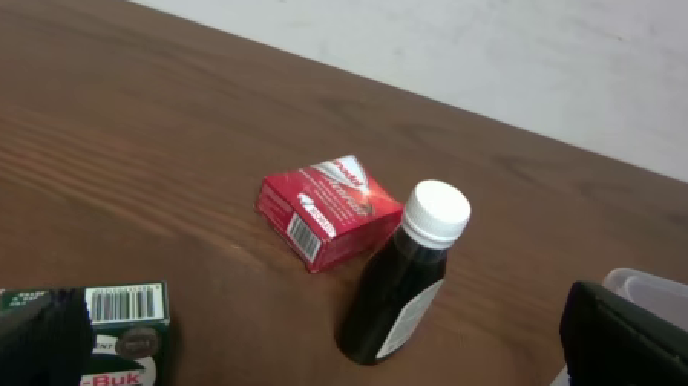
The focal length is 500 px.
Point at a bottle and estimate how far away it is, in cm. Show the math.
Position in the image: (405, 271)
Opposite edges: (373, 256), (435, 293)
Apparent size = √((435 - 373)² + (293 - 256)²) = 72 px
Actual size ≈ 3.8 cm
Depth = focal length · actual size / apparent size = 500 · 3.8 / 72 = 26.4 cm
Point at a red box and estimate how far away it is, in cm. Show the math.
Position in the image: (327, 207)
Opposite edges: (298, 170), (364, 249)
Apparent size = √((364 - 298)² + (249 - 170)²) = 103 px
Actual size ≈ 7.2 cm
Depth = focal length · actual size / apparent size = 500 · 7.2 / 103 = 35.0 cm
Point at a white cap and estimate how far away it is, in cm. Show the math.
Position in the image: (439, 209)
Opposite edges: (421, 244), (450, 185)
Apparent size = √((450 - 421)² + (244 - 185)²) = 66 px
Actual size ≈ 3.3 cm
Depth = focal length · actual size / apparent size = 500 · 3.3 / 66 = 25.0 cm
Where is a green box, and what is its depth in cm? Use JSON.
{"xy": [124, 371], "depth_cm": 21.3}
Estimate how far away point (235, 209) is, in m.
0.367
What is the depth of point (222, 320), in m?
0.285
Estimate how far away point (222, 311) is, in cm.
29.0
